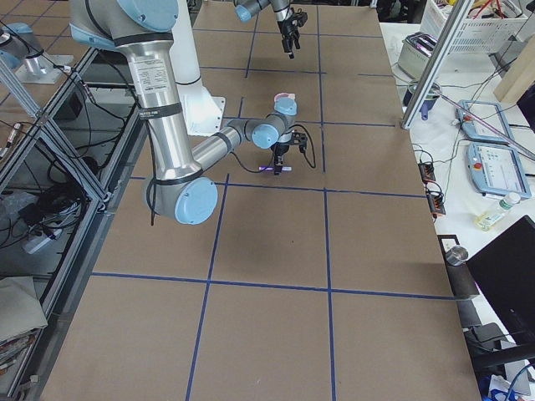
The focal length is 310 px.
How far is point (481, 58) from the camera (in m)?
1.959
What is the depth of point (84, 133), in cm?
247.3
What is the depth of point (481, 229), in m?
1.251
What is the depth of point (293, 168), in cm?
130.3
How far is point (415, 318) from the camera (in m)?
0.957
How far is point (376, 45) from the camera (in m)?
1.865
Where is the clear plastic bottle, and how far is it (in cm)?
(486, 220), 120.8 cm
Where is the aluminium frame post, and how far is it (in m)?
(457, 19), 1.028 m
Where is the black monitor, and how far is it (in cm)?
(503, 271), 85.8 cm
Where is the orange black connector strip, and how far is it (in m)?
(436, 200), 1.279 m
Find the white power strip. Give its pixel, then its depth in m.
(29, 246), 1.868 m
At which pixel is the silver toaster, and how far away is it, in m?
(417, 48), 1.753 m
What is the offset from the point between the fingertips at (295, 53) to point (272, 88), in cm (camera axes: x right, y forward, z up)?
-11.4, 10.0, -13.5
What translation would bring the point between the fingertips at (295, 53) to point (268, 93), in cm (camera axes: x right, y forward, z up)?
-13.2, 6.6, -17.2
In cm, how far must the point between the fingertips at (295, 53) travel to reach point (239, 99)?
35.5
